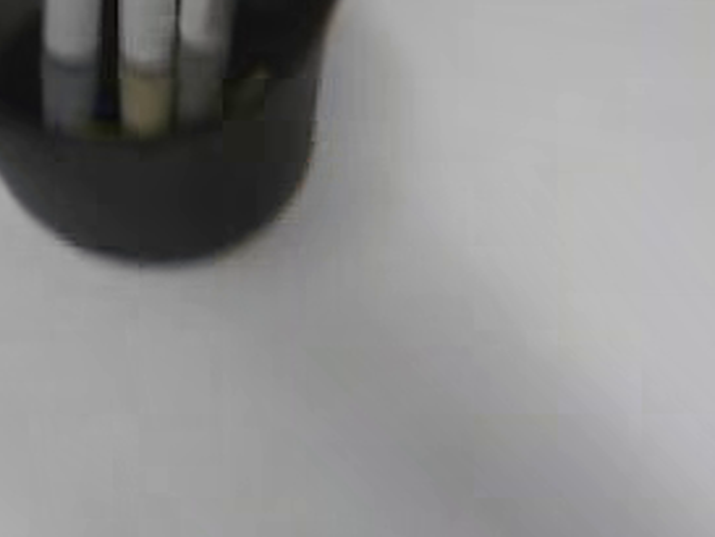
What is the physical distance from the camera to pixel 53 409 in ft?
1.03

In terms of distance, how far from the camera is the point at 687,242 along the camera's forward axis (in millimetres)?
333

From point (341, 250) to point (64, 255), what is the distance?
6.7cm

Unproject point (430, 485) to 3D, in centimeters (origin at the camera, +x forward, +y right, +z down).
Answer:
(31.4, 1.8, 5.3)

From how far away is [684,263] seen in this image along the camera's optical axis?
332 mm

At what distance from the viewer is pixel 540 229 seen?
1.088 feet

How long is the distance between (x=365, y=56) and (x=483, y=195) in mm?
48

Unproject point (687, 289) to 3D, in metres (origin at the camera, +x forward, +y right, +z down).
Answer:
(0.330, 0.086, 0.005)

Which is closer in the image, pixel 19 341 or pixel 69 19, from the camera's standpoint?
pixel 69 19

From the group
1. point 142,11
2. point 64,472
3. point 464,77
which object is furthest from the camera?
point 464,77

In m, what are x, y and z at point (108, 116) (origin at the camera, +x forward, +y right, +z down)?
(0.295, -0.055, -0.034)

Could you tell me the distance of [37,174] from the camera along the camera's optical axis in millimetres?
261

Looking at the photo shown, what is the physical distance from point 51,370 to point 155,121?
0.222 ft

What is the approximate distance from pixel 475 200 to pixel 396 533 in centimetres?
8.7

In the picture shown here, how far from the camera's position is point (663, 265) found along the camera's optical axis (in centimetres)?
33.1

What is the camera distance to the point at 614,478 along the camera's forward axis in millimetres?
317

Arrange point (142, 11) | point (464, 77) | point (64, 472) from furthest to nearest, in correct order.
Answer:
1. point (464, 77)
2. point (64, 472)
3. point (142, 11)

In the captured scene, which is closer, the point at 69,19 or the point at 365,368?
the point at 69,19

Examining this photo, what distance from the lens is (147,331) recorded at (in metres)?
0.32

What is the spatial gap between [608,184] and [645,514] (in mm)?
87

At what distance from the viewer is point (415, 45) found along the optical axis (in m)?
0.34

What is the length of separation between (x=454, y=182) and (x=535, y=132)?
0.086ft

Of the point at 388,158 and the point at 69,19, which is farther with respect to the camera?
the point at 388,158
